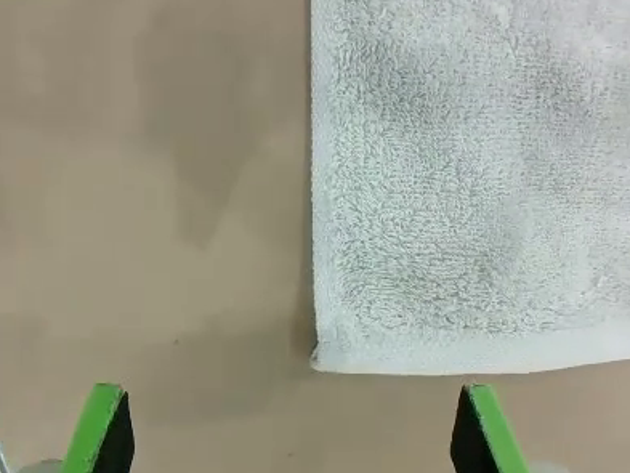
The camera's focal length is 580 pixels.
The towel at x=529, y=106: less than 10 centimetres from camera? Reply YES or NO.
NO.
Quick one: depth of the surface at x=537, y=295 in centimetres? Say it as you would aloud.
Nineteen centimetres.
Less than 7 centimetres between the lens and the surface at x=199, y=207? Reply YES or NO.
NO.
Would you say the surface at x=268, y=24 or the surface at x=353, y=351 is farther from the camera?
The surface at x=353, y=351.
